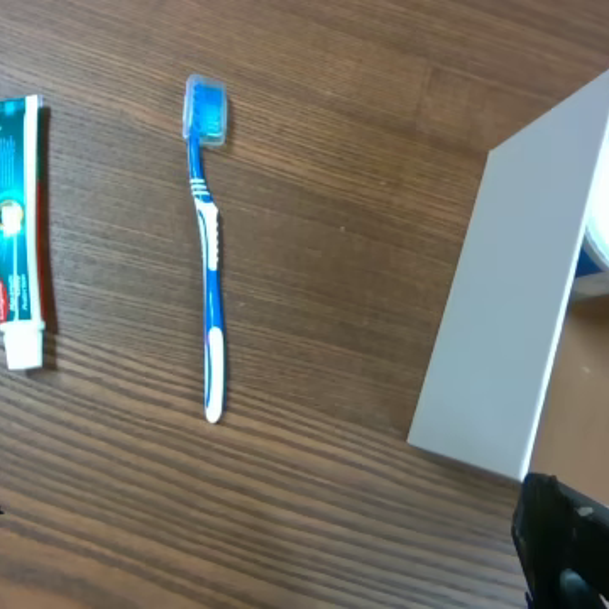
the toothbrush at (x=207, y=92) ahead of fingertips along the gripper's axis ... 252 millimetres
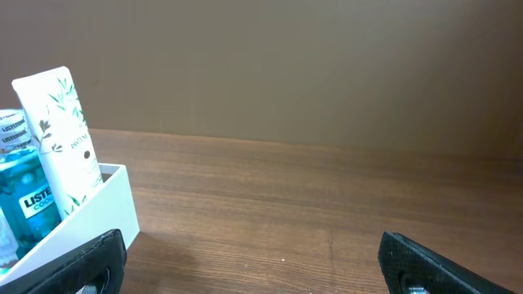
the blue bottle at (x=28, y=205) ahead of fingertips along the gripper's axis ... 140 millimetres
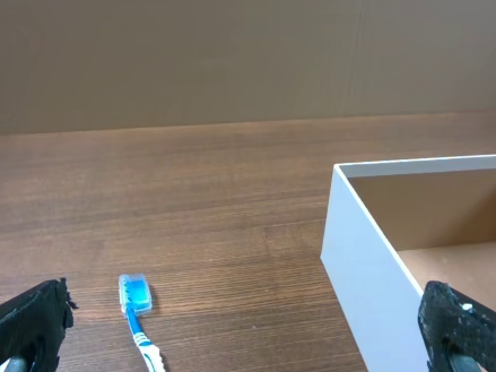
the toothbrush at (x=136, y=299) ahead of fingertips along the gripper's axis ... 145 millimetres
